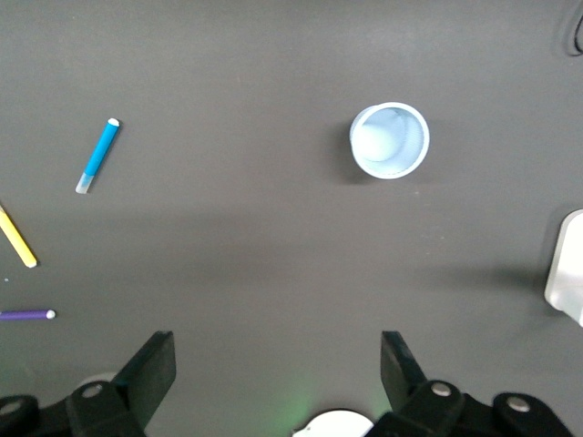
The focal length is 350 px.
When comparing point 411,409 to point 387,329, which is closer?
point 411,409

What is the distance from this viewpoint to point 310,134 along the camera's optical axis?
516mm

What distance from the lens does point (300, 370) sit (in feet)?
2.116

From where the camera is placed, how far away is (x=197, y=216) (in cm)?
56.4

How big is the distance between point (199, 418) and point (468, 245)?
601 millimetres

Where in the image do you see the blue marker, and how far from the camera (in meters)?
(98, 155), 0.536 meters

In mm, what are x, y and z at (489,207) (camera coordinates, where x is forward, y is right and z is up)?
(533, 298, 19)

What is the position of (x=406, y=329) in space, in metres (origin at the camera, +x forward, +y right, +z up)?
(0.606, 0.194, -0.189)

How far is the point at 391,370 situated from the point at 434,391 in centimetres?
2.8

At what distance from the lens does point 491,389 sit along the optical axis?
25.00 inches

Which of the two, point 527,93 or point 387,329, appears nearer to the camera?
point 527,93

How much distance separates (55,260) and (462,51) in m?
0.719

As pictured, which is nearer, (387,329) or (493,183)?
(493,183)

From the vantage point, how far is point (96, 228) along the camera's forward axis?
0.581 meters

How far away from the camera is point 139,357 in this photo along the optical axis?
0.422 feet

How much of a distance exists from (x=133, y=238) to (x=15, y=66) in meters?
0.300

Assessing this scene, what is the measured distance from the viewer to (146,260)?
1.947 ft

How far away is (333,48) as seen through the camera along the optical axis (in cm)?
47.9
